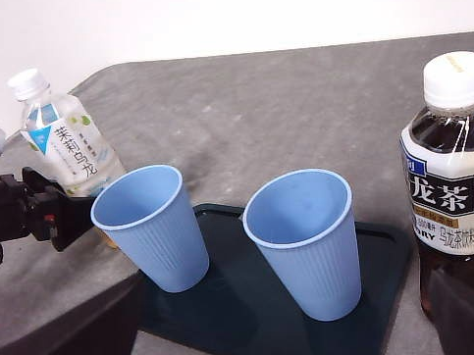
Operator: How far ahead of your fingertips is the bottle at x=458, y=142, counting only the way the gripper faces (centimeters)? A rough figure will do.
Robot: 11 cm.
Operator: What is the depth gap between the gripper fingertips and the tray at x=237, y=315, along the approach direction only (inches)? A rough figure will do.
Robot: 9 in.
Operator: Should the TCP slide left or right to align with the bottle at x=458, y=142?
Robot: Right.
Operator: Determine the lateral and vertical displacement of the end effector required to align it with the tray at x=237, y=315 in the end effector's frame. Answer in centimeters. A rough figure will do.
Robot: Left by 4 cm, down by 18 cm.
